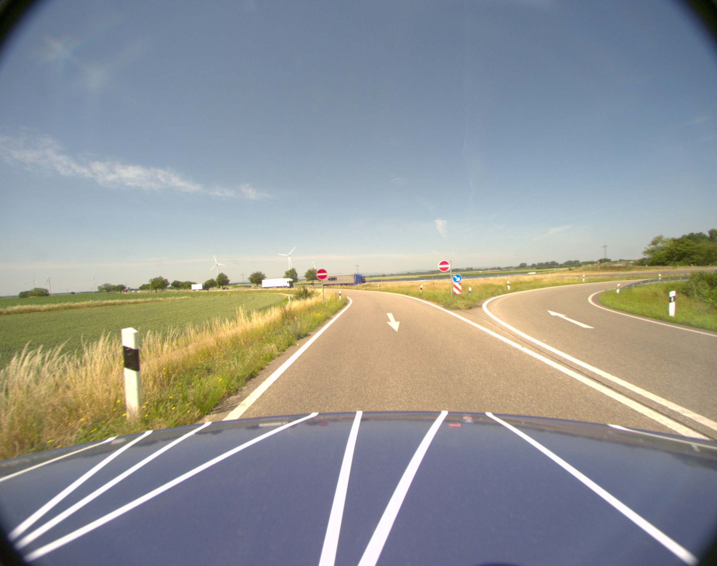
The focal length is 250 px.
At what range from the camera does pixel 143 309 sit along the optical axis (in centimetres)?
3306

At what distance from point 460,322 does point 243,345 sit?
785 cm

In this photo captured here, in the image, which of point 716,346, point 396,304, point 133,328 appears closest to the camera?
point 716,346

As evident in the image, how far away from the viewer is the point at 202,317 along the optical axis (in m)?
24.4

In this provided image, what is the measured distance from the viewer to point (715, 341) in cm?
655

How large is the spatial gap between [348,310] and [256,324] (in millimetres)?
8300

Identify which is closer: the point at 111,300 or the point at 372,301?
the point at 372,301

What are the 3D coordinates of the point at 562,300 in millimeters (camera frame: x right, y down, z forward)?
(14849, 1080, 18453)

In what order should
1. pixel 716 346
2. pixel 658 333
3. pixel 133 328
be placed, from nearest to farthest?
pixel 716 346, pixel 658 333, pixel 133 328

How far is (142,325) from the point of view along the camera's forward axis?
21.5 metres

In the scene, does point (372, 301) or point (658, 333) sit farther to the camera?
point (372, 301)

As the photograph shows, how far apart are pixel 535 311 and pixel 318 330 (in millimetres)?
11244

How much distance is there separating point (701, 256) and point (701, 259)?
84.6 inches

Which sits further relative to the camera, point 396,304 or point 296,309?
point 396,304

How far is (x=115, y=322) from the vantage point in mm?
23568

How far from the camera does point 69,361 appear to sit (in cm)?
1172

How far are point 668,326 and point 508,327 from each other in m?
5.56

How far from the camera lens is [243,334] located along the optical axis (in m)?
7.29

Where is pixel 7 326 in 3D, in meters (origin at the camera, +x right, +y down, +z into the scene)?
(-32.43, 3.71, 23.15)

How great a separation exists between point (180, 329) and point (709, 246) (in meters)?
129

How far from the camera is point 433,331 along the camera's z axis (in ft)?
27.9

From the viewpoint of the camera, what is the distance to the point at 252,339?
8.11 metres

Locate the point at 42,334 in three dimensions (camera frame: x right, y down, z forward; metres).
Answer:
(-24.17, 3.71, 19.15)
